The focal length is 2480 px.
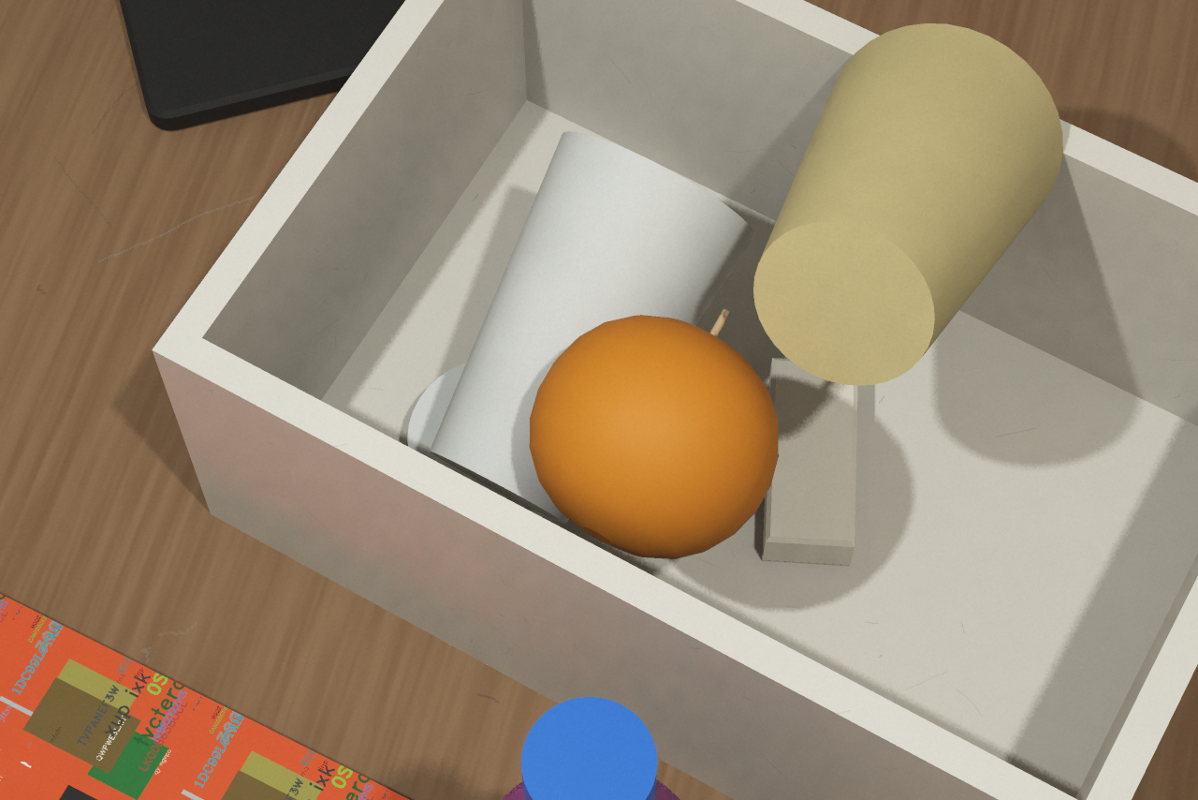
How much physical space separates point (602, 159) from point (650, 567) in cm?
14.3

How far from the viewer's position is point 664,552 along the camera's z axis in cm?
70.4

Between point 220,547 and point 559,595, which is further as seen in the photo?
point 220,547

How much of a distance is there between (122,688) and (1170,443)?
0.352m

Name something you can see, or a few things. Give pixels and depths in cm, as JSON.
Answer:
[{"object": "block", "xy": [811, 468], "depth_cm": 80.7}]

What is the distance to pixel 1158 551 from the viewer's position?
0.814 m

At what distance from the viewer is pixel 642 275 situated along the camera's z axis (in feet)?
2.439

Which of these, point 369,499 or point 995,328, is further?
point 995,328

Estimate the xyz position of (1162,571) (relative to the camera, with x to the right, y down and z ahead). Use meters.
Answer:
(0.184, 0.056, 0.811)

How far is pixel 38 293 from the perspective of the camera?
2.818 feet

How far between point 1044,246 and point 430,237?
0.213 meters

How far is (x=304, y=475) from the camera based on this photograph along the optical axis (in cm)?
73.7

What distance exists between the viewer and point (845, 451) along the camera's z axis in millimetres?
809

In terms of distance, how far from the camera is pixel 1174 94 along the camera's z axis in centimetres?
89.4

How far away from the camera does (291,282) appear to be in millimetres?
761

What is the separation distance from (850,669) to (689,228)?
0.156m

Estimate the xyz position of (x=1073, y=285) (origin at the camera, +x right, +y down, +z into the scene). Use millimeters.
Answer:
(153, -37, 801)

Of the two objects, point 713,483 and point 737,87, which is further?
point 737,87
